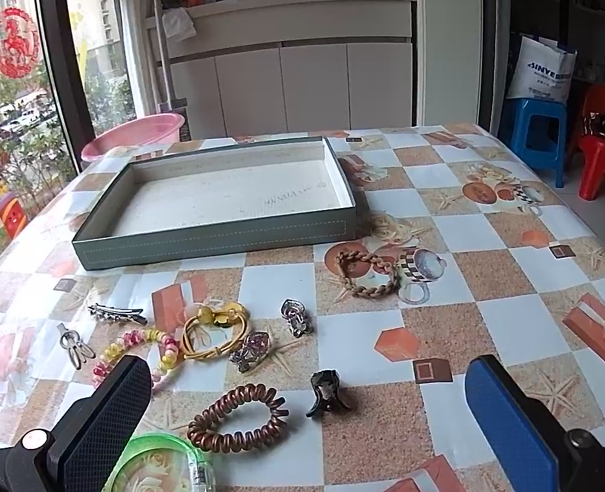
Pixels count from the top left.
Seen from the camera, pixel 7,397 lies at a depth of 0.21 m.
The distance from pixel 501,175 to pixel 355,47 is 1.24 m.
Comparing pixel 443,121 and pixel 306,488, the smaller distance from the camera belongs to pixel 306,488.
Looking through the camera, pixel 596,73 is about 1.49 m away.
